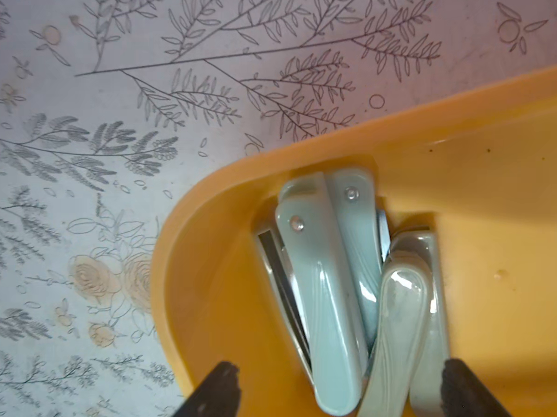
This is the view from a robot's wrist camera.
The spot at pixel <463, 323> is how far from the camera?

5.4 inches

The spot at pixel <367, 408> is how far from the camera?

5.6 inches

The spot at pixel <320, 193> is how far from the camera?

5.0 inches

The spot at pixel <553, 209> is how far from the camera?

4.3 inches

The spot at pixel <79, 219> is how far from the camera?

7.9 inches

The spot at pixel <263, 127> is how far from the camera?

5.8 inches

